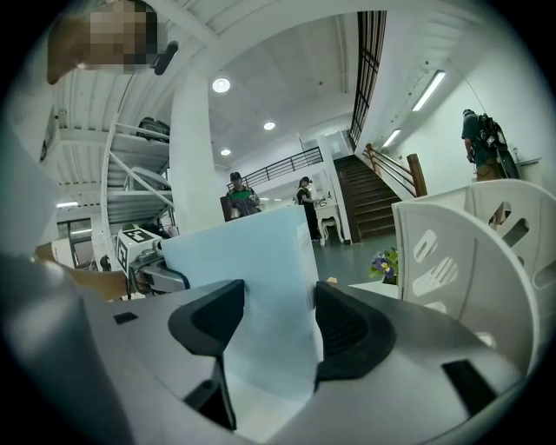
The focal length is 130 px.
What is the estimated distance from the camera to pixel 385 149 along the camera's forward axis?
393.9cm

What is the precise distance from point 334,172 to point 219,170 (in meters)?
7.055

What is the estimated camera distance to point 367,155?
3.782 meters

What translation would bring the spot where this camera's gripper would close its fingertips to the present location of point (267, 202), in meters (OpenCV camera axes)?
(-0.709, -0.922, 7.398)

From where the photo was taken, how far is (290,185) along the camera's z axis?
6.703 meters

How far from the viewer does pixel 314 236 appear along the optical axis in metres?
3.072

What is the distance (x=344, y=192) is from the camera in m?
2.112

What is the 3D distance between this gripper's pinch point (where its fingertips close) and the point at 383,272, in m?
0.353

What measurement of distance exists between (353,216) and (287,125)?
19.882 feet

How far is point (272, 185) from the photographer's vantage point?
6.860 meters

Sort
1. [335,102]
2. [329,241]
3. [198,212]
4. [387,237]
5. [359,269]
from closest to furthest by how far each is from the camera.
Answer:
1. [198,212]
2. [359,269]
3. [387,237]
4. [329,241]
5. [335,102]

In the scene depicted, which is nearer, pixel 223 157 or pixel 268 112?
pixel 268 112

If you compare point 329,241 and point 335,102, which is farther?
point 335,102

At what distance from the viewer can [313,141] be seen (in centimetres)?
603.6

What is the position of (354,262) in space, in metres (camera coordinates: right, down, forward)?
(0.975, 0.594, 1.521)

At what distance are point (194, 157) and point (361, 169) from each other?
4854 mm

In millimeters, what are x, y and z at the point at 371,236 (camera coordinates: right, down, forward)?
(1652, 355, 2080)

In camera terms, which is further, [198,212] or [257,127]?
[257,127]

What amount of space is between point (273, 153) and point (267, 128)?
4.655 feet

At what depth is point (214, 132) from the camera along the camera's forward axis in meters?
4.994

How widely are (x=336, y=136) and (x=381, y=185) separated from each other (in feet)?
13.671

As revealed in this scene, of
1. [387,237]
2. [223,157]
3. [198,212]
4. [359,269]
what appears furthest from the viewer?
[223,157]

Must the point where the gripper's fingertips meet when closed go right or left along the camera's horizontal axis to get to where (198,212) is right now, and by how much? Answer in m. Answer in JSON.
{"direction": "left", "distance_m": 0.485}

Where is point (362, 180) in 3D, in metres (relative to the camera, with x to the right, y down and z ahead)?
(2.453, -1.087, 3.443)

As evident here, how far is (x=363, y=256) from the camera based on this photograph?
1581 mm

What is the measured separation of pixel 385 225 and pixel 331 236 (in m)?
1.234

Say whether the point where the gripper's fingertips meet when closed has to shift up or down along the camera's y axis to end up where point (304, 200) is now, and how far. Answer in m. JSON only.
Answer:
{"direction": "up", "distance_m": 0.434}
